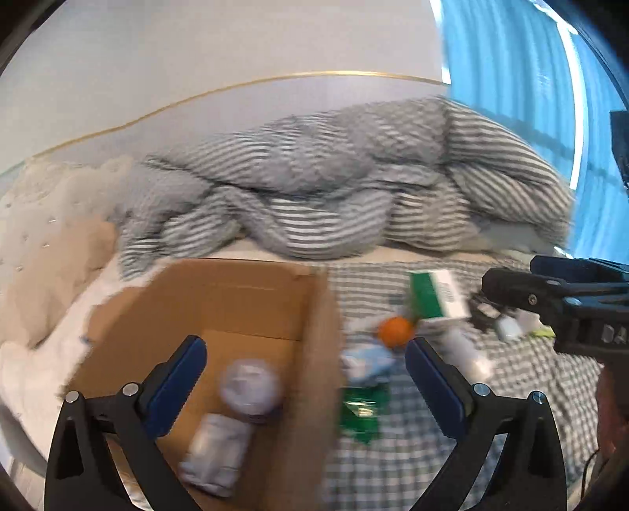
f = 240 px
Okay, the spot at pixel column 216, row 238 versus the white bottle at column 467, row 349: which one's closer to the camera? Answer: Looks like the white bottle at column 467, row 349.
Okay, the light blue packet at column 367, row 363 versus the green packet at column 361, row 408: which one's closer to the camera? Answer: Looks like the green packet.
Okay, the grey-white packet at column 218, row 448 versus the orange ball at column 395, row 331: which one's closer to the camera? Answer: Looks like the grey-white packet.
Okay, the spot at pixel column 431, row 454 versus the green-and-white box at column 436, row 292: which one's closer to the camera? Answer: Looks like the spot at pixel column 431, row 454.
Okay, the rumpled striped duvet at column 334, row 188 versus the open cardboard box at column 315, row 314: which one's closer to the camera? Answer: Looks like the open cardboard box.
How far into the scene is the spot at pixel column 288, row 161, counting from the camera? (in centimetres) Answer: About 50.6 cm.
